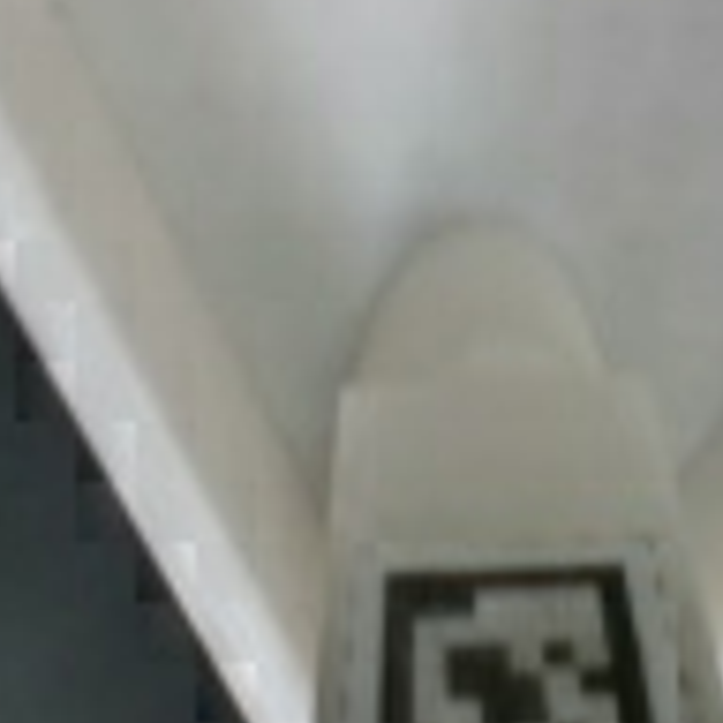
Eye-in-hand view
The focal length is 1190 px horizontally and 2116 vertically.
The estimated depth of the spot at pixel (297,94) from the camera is 5.5 inches.
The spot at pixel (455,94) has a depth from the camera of 5.5 inches.
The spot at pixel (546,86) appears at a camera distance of 5.5 inches.
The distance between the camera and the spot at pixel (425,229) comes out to 5.6 inches.
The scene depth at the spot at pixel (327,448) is 5.8 inches.
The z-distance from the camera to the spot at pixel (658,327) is 5.7 inches.
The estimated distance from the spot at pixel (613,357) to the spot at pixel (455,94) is 1.1 inches.
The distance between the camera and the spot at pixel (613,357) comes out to 5.7 inches.
